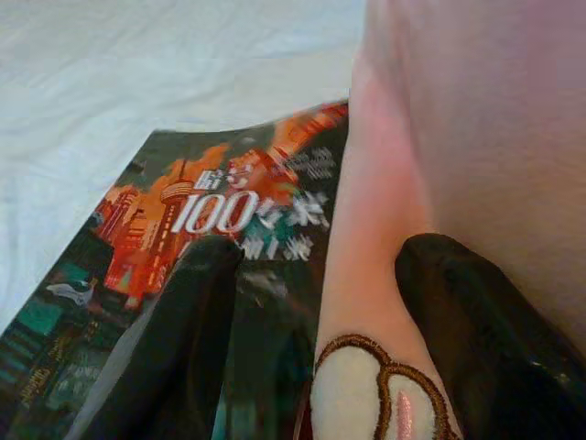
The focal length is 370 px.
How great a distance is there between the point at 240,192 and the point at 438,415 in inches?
4.94

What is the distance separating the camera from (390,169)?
0.408ft

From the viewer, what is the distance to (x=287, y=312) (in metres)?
0.119

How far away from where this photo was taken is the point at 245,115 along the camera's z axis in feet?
0.915

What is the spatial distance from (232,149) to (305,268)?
0.099 metres

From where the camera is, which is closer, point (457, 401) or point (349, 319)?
point (457, 401)

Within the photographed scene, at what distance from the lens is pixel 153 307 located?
68mm

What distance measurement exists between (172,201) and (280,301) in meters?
0.091

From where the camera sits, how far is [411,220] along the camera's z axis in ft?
0.355

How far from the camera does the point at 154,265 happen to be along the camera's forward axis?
0.531 ft

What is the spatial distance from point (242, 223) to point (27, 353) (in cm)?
9.9

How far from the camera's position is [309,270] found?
12.6 centimetres

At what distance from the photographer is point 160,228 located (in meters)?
0.175

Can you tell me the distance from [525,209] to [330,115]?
0.371 ft

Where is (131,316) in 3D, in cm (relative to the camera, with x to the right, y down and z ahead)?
(-6.5, 4.0, 14.9)

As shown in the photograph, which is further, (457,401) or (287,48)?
(287,48)

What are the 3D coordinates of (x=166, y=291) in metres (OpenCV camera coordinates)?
(-0.024, 0.014, 0.070)

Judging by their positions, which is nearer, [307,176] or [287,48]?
[307,176]

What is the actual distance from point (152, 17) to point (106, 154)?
28.8 centimetres

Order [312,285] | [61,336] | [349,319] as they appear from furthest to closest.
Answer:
[61,336], [312,285], [349,319]

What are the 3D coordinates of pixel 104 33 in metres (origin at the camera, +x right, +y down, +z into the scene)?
(-0.225, -0.220, 0.442)

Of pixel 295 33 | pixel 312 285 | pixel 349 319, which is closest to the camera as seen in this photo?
pixel 349 319

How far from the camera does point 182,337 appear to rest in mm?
60
